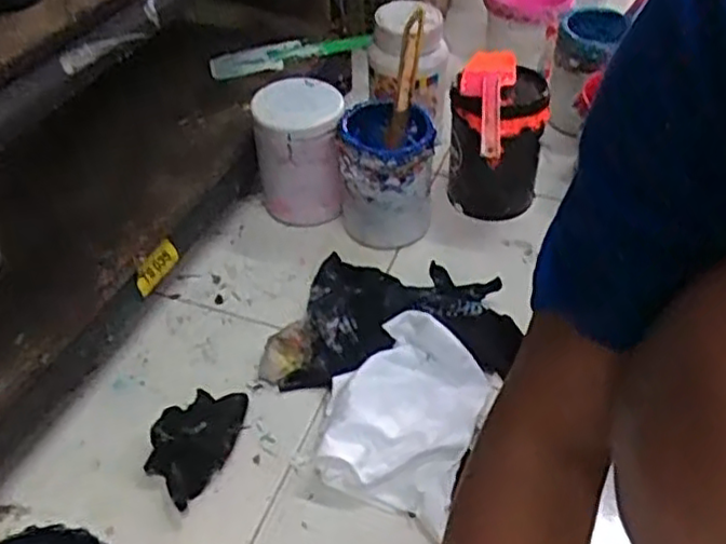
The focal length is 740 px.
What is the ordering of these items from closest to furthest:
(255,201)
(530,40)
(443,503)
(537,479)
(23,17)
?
1. (537,479)
2. (23,17)
3. (443,503)
4. (255,201)
5. (530,40)

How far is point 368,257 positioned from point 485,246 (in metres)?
0.136

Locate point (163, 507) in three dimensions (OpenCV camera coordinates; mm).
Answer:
(-172, 204, 647)

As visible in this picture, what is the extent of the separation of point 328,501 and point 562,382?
31.1 cm

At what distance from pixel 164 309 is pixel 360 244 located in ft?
0.751

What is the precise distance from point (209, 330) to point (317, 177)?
202 millimetres

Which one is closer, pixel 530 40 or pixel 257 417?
pixel 257 417

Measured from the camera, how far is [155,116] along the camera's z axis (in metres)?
0.760

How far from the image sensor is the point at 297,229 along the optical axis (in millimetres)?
869

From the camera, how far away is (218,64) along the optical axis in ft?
2.954

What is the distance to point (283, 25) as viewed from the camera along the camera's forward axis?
959mm

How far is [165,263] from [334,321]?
180 millimetres

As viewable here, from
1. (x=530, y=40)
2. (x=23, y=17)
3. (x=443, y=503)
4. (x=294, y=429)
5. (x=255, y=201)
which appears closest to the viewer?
(x=23, y=17)

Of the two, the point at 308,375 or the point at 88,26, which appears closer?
the point at 88,26

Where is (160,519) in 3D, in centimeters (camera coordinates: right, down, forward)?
(-17.2, 21.1, 63.7)

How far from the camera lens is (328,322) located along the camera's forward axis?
0.745m

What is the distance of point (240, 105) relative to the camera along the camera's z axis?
2.958 feet

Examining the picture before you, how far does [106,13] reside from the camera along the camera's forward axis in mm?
575

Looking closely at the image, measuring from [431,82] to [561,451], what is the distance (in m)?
0.605

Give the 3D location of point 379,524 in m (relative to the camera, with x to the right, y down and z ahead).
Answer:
(0.014, 0.210, 0.613)

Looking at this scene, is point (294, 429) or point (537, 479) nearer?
point (537, 479)

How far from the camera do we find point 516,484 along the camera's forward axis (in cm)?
40.0

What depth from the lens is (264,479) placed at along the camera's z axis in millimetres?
645
